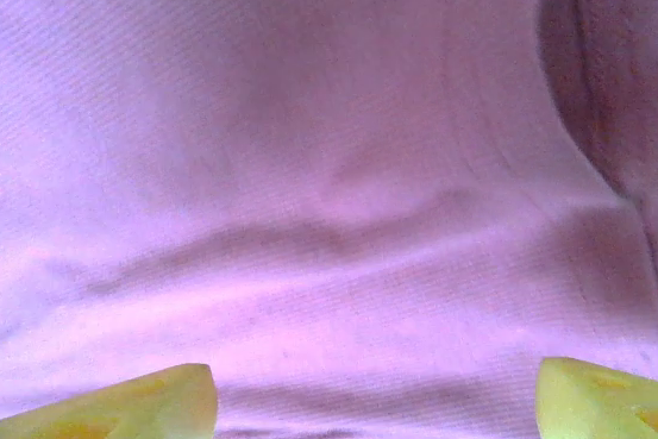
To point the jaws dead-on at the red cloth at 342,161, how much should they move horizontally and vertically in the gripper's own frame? To center the red cloth at 342,161 on the tool axis, the gripper moves 0.7 centimetres left and 3.3 centimetres up.
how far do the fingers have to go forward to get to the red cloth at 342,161 Only counting the approach direction, the red cloth at 342,161 is forward of the fingertip plane by 3.8 centimetres.
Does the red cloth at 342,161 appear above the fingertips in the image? Yes.
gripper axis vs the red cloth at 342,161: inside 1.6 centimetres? No.
